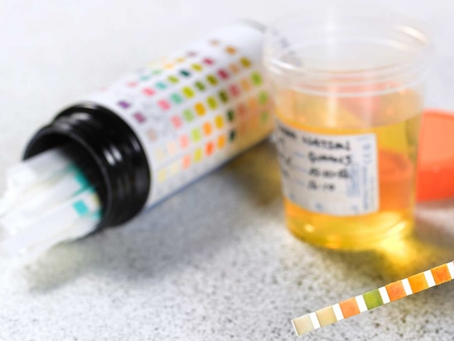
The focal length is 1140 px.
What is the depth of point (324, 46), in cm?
43.0
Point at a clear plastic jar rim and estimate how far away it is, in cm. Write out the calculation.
Location: (346, 76)
Opposite edges: (263, 48), (432, 51)
Apparent size = √((432 − 263)² + (51 − 48)²) = 169 px
Actual size ≈ 5.8 cm
Depth = focal length × actual size ÷ apparent size = 1140 × 5.8 ÷ 169 = 39.1 cm
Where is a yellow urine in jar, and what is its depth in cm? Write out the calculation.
Location: (390, 163)
Opposite edges: (359, 96), (362, 249)
Apparent size = √((362 − 359)² + (249 − 96)²) = 153 px
Actual size ≈ 5.3 cm
Depth = focal length × actual size ÷ apparent size = 1140 × 5.3 ÷ 153 = 39.5 cm
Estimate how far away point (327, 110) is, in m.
0.390
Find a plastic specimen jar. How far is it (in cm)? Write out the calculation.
Location: (348, 123)
Opposite edges: (345, 12), (350, 249)
Apparent size = √((350 − 345)² + (249 − 12)²) = 237 px
Actual size ≈ 8.2 cm
Depth = focal length × actual size ÷ apparent size = 1140 × 8.2 ÷ 237 = 39.4 cm
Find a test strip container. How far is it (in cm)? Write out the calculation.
Location: (141, 138)
Opposite edges: (4, 226), (260, 64)
Apparent size = √((260 − 4)² + (226 − 64)²) = 303 px
Actual size ≈ 11.0 cm
Depth = focal length × actual size ÷ apparent size = 1140 × 11.0 ÷ 303 = 41.4 cm
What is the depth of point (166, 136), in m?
0.415
